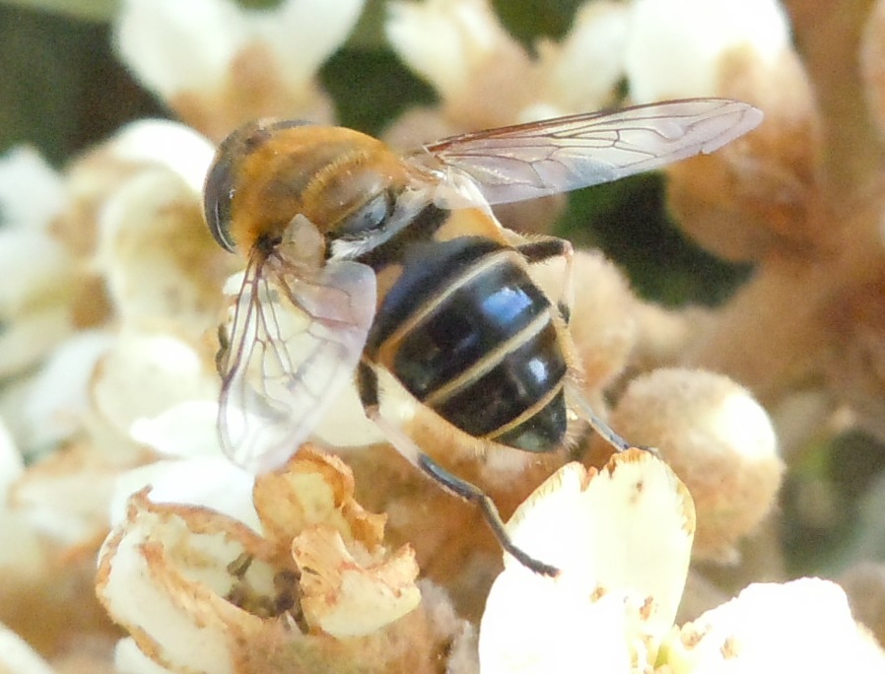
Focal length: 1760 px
Measure the width of the eristalis tenax fly @ (418, 276) from the image.
1.6 cm
What distance is the eristalis tenax fly @ (418, 276) from the camera at?
(1) 4.7 cm
(2) 7.8 cm
1
